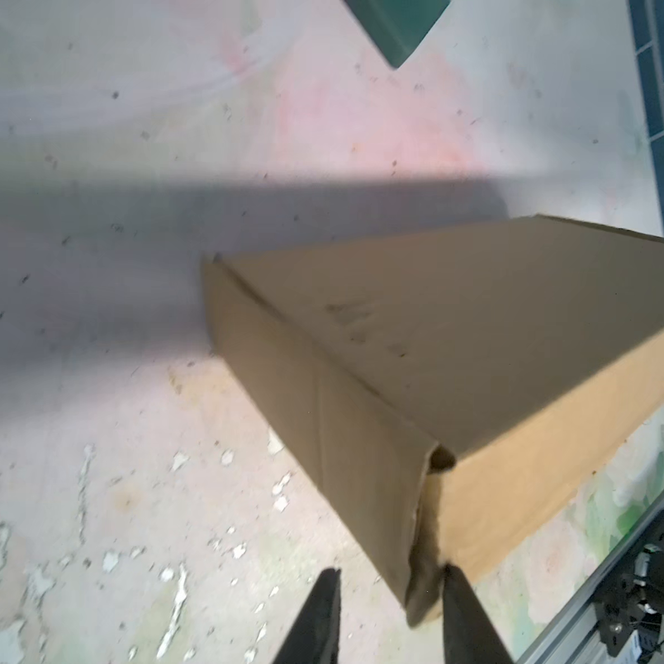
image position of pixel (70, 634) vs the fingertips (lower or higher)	lower
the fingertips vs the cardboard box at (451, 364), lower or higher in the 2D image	lower
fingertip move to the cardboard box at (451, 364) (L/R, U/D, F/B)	0.021m right; 0.038m up; 0.039m forward
